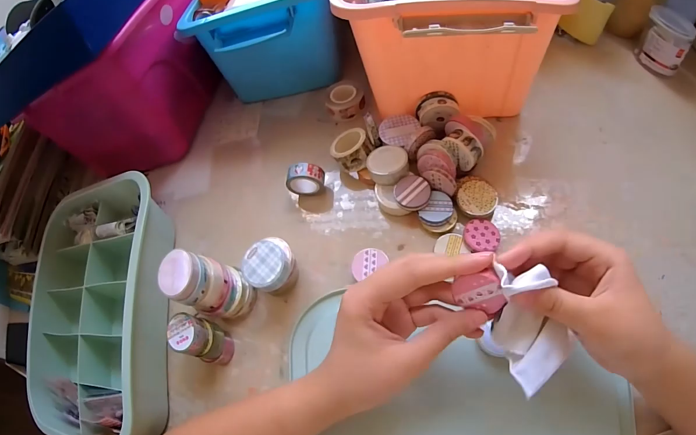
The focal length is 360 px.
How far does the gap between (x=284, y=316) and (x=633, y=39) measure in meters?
0.674

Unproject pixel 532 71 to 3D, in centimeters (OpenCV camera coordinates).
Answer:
(18.1, -15.5, 31.0)

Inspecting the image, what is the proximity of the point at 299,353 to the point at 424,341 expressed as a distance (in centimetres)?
14.6

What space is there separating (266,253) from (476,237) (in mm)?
187

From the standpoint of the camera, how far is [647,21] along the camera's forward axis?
356mm

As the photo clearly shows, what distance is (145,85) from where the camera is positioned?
339mm

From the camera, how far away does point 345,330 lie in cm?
22.0

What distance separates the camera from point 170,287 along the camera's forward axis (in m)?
0.270

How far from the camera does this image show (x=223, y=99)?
49.8cm

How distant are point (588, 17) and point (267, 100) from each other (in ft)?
1.604

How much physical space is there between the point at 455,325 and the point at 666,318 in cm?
25.1

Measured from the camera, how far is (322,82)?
440 millimetres

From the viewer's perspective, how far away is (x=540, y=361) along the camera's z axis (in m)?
0.183

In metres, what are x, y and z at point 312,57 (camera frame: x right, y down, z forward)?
(-0.049, -0.189, 0.398)

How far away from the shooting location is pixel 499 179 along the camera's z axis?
0.351 metres

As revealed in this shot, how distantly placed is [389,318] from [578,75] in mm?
423

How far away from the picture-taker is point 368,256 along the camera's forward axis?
13.06 inches

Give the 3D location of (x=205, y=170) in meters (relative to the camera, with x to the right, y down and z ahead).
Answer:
(-0.187, -0.061, 0.437)
